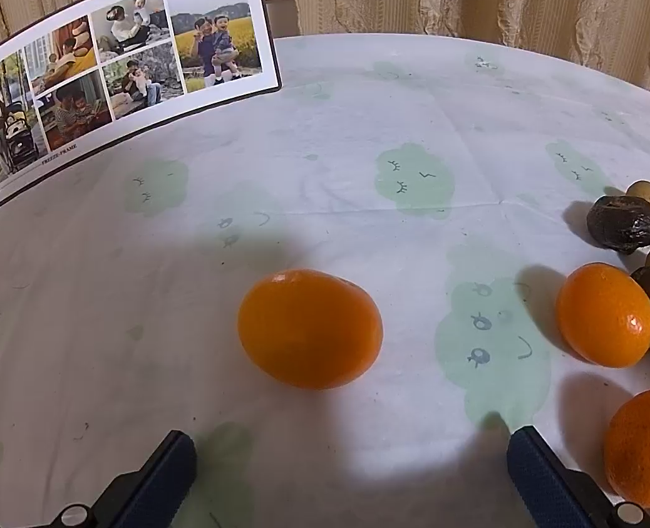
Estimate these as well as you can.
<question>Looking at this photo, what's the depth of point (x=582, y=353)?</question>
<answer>11.2 centimetres</answer>
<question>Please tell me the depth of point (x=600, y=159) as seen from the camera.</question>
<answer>22.6 centimetres</answer>
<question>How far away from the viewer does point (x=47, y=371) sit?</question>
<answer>13.2 centimetres</answer>
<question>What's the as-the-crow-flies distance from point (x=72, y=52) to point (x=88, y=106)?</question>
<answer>5.4 centimetres</answer>
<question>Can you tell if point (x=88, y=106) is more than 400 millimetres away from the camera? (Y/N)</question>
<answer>N</answer>
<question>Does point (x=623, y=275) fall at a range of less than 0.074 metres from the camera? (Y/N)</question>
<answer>N</answer>
